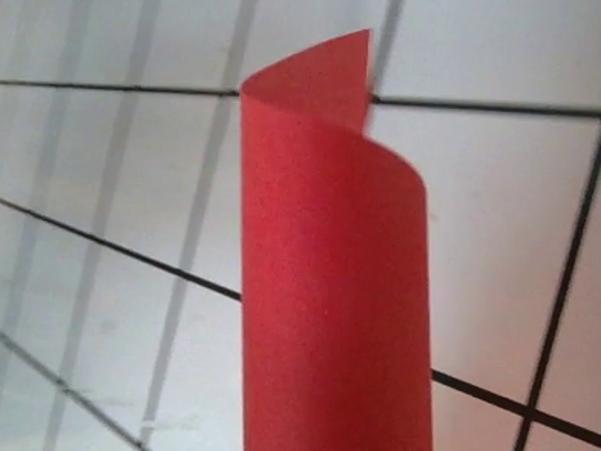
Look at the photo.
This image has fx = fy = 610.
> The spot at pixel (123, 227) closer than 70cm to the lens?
yes
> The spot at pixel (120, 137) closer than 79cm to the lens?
yes
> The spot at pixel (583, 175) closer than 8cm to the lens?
no
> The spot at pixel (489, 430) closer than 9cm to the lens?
no
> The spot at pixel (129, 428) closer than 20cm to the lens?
no
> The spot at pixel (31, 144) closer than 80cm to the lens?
yes
